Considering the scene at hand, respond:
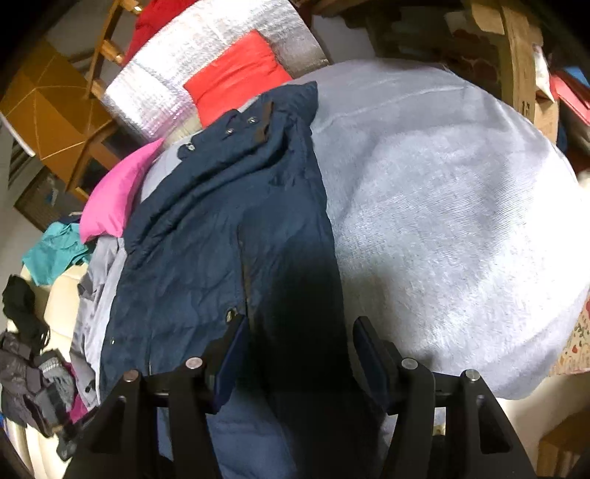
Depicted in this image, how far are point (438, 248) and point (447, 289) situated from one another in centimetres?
2.7

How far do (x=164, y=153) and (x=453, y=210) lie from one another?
86.0 cm

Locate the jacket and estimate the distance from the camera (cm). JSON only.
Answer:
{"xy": [207, 258], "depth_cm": 20.8}

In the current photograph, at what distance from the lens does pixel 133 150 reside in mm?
864

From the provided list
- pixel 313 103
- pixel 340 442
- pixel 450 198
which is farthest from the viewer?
pixel 313 103

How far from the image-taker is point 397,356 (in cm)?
8.1

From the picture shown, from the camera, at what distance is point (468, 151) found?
5.52 inches

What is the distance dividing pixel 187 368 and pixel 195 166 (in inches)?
11.17

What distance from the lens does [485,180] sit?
12.4 cm

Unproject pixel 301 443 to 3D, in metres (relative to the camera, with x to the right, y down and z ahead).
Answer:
(0.002, 0.109, 0.102)

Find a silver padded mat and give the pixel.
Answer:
[178,61]

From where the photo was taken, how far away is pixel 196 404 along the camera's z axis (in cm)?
5.5

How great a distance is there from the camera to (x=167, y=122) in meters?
0.848

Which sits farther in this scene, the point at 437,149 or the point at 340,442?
the point at 437,149

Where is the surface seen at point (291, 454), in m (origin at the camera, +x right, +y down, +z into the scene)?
(-0.004, 0.120, 0.101)

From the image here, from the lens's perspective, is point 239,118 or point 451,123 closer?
point 451,123

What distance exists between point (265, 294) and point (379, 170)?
0.448 feet

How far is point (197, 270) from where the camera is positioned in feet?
0.679

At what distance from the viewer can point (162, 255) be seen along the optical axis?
0.296 m
